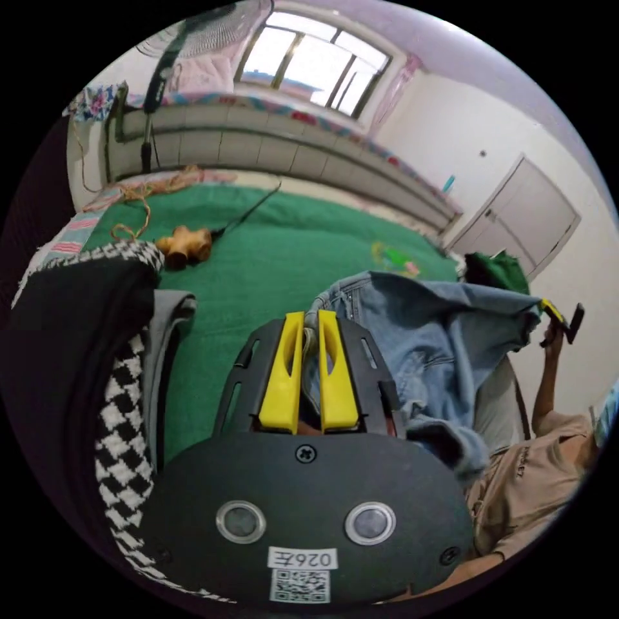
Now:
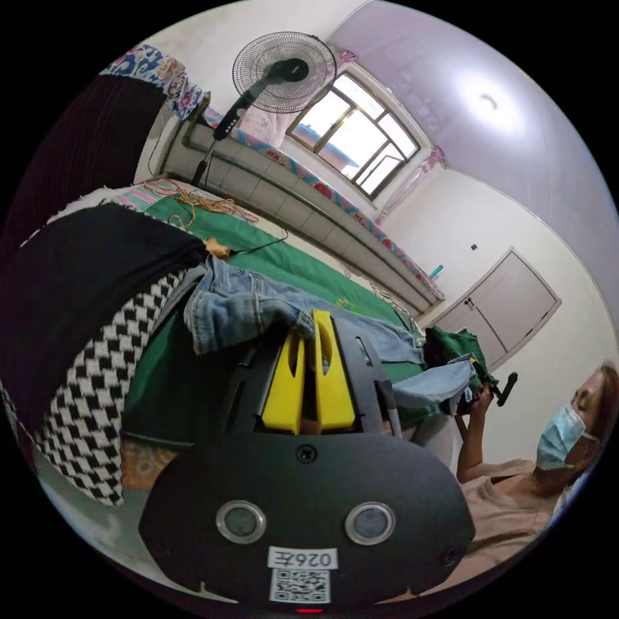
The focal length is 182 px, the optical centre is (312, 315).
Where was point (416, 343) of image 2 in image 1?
[456, 276]
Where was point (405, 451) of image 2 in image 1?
on the gripper
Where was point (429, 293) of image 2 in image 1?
[446, 209]
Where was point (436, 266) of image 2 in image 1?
[448, 177]
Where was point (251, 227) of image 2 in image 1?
[230, 189]
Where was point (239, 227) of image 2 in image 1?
[214, 194]
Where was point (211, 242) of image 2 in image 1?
[180, 233]
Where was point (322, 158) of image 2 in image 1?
[284, 93]
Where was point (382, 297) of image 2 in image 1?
[408, 226]
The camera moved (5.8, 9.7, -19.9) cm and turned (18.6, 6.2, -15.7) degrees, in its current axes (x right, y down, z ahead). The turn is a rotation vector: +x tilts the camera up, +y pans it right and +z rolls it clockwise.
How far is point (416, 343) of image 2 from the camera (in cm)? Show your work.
Same point in image 1: (456, 276)
Lens distortion: too large to triangulate
Depth by eye ≈ 128.5 cm
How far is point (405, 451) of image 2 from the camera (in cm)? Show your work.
Same point in image 1: it moves with the camera, so can't triangulate
Depth by eye ≈ 4.5 cm
